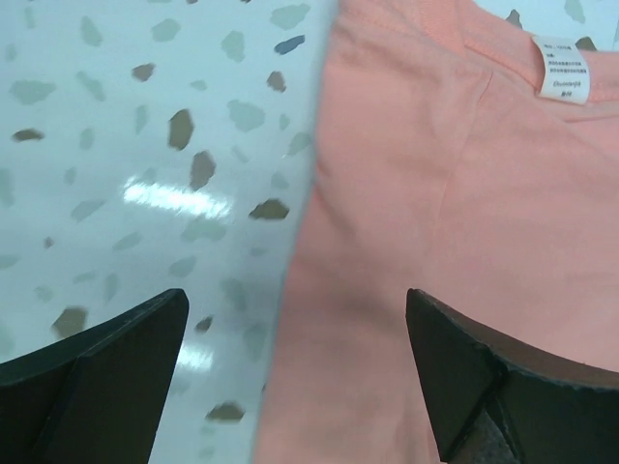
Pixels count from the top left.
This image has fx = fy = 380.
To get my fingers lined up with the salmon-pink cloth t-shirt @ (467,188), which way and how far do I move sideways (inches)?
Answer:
3.4 in right
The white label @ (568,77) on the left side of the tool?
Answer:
no
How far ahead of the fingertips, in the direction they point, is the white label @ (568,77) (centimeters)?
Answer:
11.0 cm
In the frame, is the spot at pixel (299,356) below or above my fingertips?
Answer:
below
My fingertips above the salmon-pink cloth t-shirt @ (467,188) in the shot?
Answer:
no
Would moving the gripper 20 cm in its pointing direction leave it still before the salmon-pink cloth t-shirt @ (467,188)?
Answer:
no
